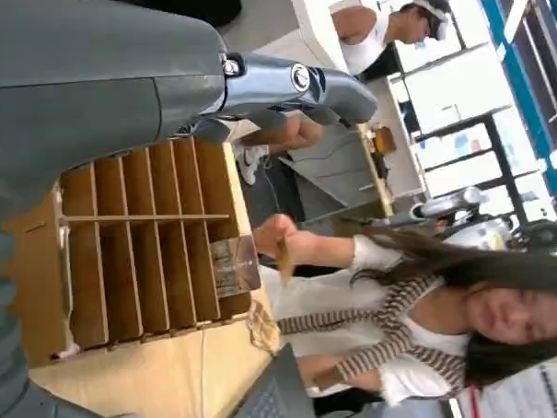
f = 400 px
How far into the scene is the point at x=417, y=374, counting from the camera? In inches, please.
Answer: 30.0 in, roughly.
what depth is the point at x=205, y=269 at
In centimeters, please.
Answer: 37.5 cm.
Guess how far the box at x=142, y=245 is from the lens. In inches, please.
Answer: 13.9 in.
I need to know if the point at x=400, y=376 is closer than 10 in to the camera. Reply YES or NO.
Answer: NO.
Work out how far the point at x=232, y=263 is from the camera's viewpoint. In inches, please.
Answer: Somewhere near 15.1 in.
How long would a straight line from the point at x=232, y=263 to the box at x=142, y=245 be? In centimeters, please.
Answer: Estimated: 8.5 cm.
